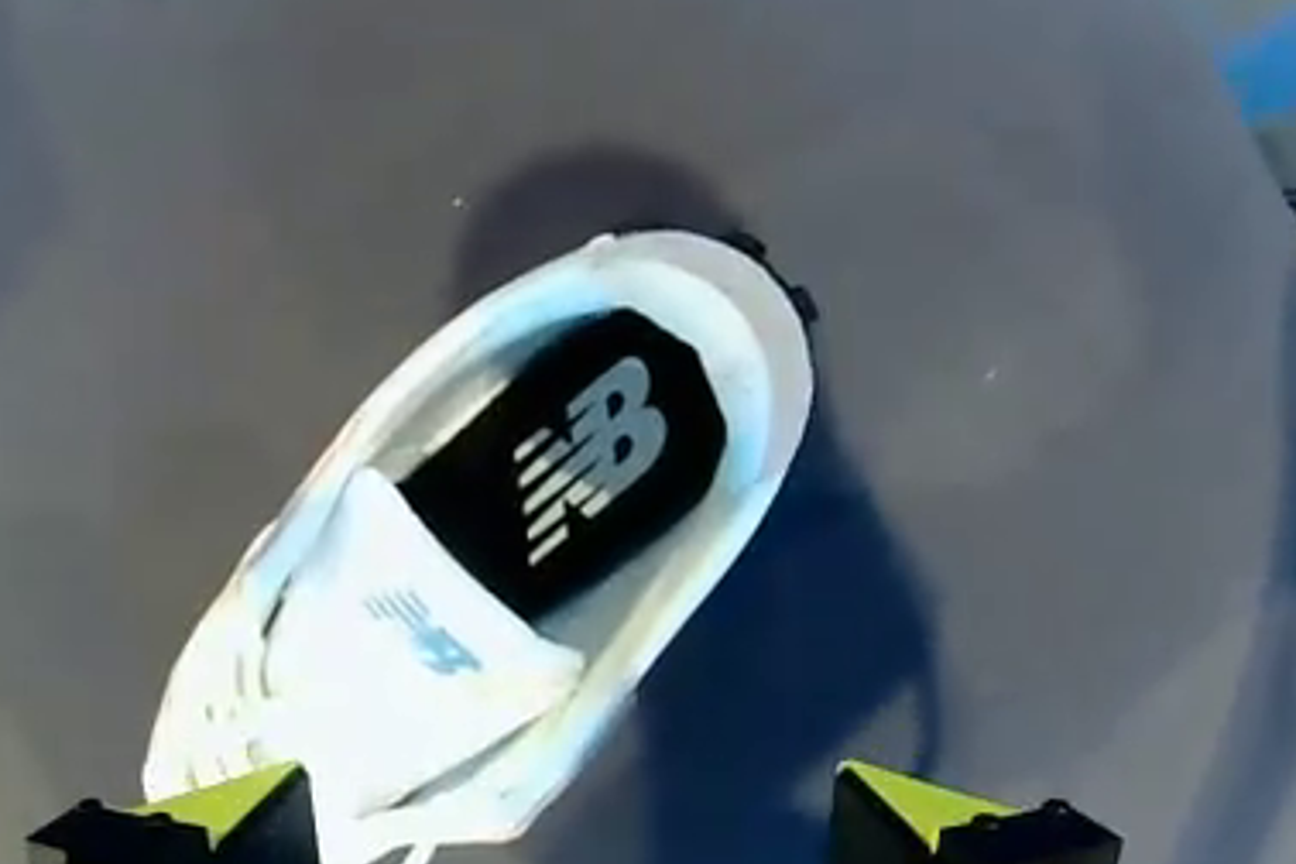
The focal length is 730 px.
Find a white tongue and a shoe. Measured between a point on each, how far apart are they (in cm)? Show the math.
White tongue: pixel (358, 673), depth ≈ 15.9 cm
Shoe: pixel (440, 629), depth ≈ 15.0 cm
Difference in the image plane ≈ 2.5 cm
Depth difference = 15.9 − 15.0 = 0.9 cm
Total distance = √(difference in the image plane² + depth difference²) = √(2.5² + 0.9²) = 2.7 cm
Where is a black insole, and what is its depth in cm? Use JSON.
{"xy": [601, 440], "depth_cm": 19.6}
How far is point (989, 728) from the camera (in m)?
0.248
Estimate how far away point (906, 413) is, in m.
0.234
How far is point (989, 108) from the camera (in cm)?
21.6
